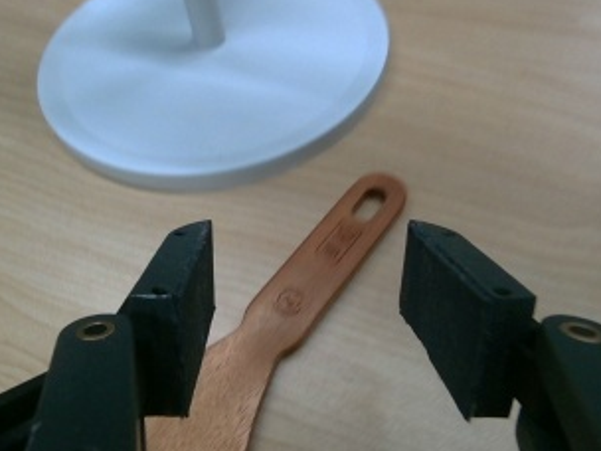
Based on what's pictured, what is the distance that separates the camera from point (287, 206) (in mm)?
201

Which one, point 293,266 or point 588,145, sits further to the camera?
point 588,145

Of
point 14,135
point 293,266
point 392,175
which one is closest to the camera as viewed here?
point 293,266

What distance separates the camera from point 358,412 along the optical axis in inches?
6.03

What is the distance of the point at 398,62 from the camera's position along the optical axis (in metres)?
0.251

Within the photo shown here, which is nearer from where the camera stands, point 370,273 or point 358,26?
point 370,273

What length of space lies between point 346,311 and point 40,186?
16.6 centimetres

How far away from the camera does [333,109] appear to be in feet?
0.713

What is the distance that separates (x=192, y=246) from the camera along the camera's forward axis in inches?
3.58

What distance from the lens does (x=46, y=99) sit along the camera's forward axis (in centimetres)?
23.0

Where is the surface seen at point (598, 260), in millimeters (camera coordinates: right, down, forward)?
(121, 14, 182)

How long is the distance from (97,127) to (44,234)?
6.2 cm

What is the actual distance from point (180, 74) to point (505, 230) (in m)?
0.185

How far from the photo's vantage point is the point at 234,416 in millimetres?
146

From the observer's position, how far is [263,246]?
19.0 centimetres

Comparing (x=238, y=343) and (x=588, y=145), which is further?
(x=588, y=145)

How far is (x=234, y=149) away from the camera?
20.7 cm

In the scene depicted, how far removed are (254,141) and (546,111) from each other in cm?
15.0

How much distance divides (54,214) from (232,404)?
0.130m

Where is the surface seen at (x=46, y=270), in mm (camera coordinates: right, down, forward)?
(-115, 20, 186)

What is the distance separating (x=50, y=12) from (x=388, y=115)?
0.254 meters

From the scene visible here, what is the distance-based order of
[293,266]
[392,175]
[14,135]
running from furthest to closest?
[14,135] → [392,175] → [293,266]

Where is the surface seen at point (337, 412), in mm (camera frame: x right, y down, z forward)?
(13, 66, 153)
